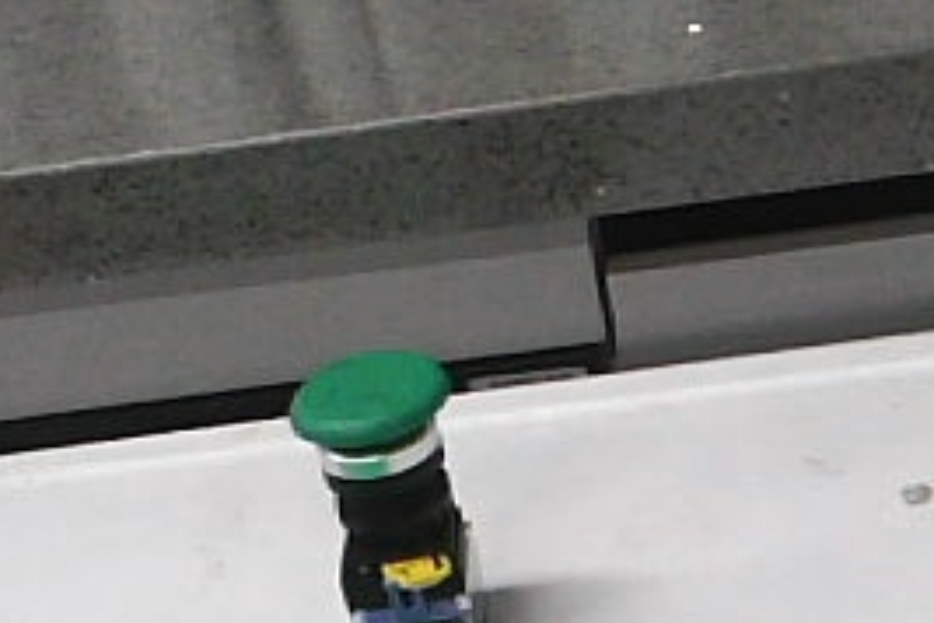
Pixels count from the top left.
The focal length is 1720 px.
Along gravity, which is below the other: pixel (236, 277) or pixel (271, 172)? Pixel (236, 277)
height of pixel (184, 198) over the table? Around 3.3 in
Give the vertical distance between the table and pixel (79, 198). Around 3.5 in
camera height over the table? Around 10.6 in
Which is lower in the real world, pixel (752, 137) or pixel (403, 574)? Pixel (403, 574)
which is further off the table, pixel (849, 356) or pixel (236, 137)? Pixel (236, 137)
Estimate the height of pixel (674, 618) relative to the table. Around 0.0 in
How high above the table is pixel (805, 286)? Around 0.7 in
